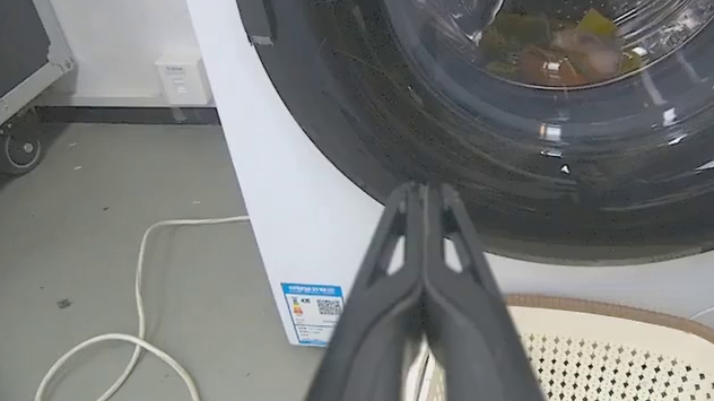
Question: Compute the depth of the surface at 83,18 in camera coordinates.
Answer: 113.3 cm

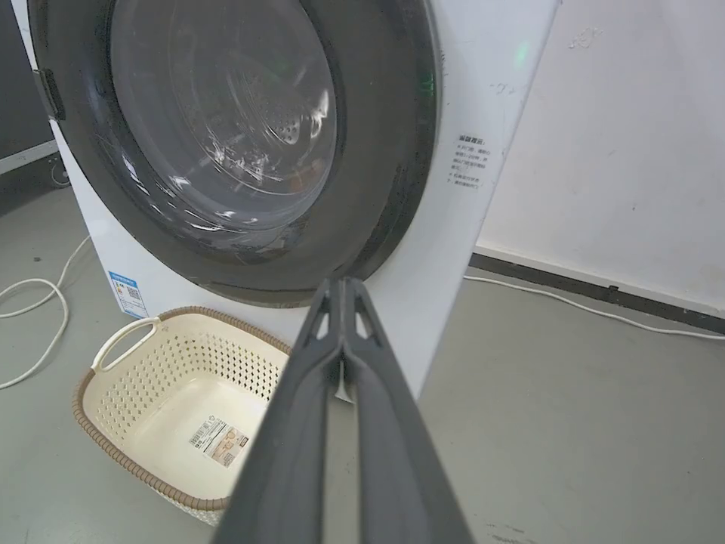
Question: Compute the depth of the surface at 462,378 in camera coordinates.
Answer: 74.3 cm

